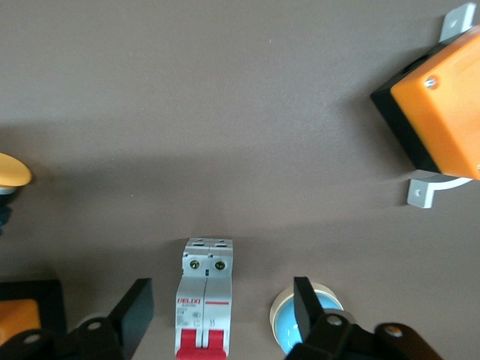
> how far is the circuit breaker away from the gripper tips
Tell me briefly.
About 2.7 cm straight-line.
